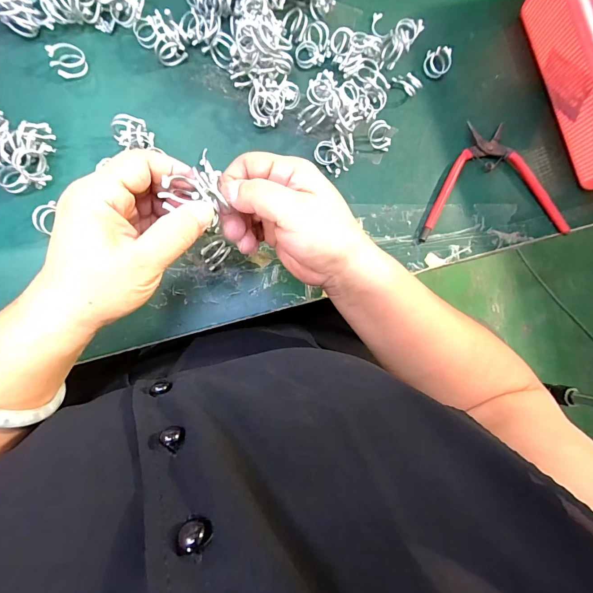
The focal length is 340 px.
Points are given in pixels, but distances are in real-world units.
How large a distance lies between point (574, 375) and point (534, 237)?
3.855ft

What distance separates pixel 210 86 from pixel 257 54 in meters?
0.06

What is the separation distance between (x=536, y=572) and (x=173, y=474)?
0.14 metres

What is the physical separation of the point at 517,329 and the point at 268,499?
1305 millimetres

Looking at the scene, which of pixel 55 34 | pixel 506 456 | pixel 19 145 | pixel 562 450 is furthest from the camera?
pixel 55 34

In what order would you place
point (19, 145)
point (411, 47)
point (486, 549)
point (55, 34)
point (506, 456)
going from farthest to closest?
point (411, 47)
point (55, 34)
point (19, 145)
point (506, 456)
point (486, 549)

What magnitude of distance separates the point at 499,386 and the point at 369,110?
0.27 metres

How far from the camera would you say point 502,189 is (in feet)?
1.17

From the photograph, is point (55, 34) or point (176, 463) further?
point (55, 34)

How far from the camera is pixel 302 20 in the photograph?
0.32 m

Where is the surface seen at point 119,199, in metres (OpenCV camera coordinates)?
(-0.098, -0.053, 0.189)

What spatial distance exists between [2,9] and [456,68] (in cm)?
41.3

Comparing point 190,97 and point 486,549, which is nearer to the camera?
point 486,549

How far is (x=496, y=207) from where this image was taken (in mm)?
350

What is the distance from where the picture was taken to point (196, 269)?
0.30 meters

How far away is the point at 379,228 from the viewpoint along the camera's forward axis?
1.089 feet

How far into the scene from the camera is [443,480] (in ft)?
0.50

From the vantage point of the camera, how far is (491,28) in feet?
1.21

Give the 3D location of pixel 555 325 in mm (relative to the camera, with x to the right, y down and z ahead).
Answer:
(897, 100, 1197)

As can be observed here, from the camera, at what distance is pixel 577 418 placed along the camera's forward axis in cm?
125.1

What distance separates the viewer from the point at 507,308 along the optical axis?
1.18 m

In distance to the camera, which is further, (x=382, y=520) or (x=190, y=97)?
(x=190, y=97)

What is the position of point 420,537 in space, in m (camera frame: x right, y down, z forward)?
(0.048, 0.093, 0.133)
